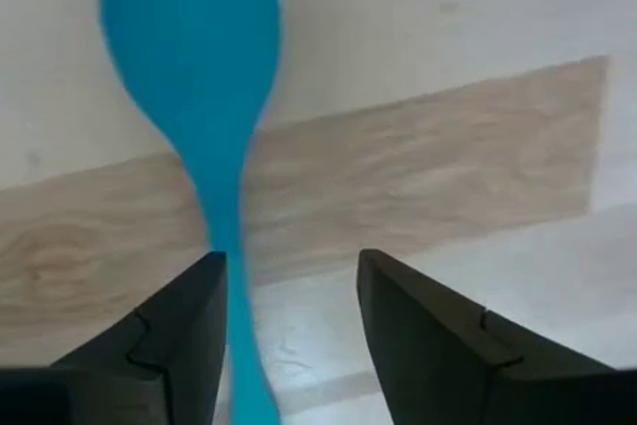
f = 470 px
fingertips → the handle at (240, 348) = 0.051 m.
